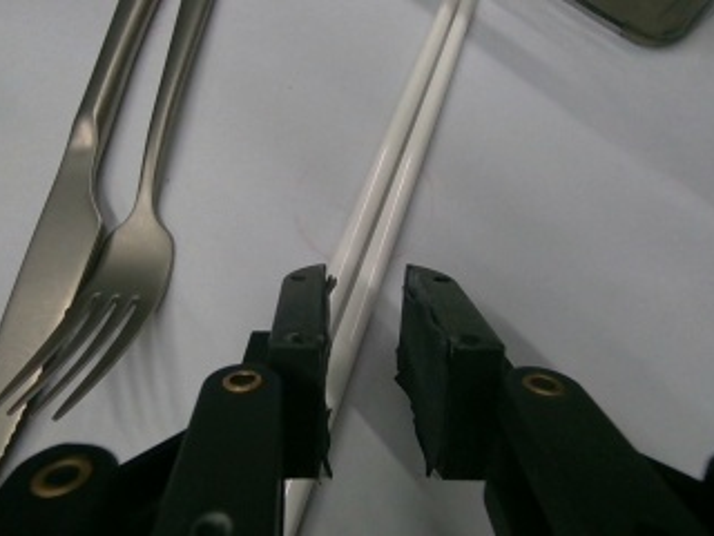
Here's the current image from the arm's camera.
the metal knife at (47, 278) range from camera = 13.0 cm
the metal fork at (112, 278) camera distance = 12.8 cm
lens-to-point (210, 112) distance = 14.8 cm
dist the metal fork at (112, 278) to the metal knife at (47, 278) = 2.1 cm
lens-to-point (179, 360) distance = 12.1 cm
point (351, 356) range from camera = 11.9 cm
